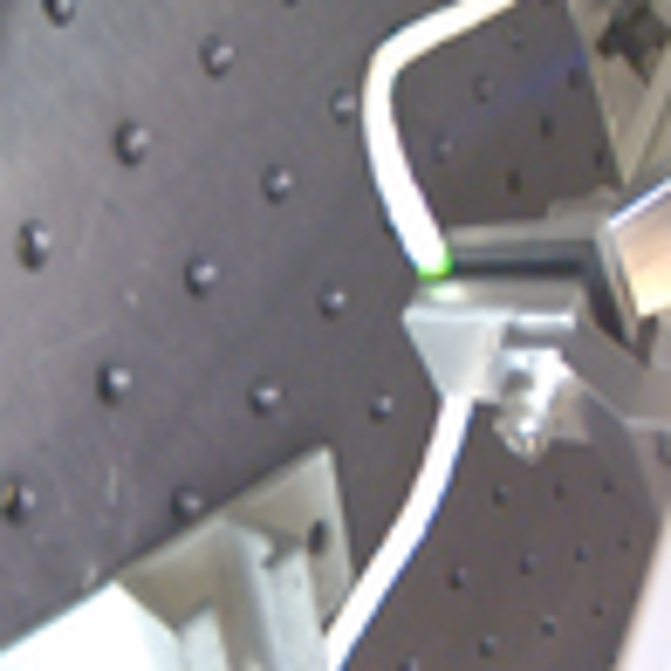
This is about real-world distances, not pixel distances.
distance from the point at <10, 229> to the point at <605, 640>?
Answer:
0.240 m.
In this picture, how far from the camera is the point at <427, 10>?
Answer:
0.185 m.
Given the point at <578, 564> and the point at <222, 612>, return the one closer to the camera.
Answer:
The point at <222, 612>.
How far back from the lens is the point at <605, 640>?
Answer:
0.260 m.
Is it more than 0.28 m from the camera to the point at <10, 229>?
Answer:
No.
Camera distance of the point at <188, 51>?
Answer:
0.138 m.
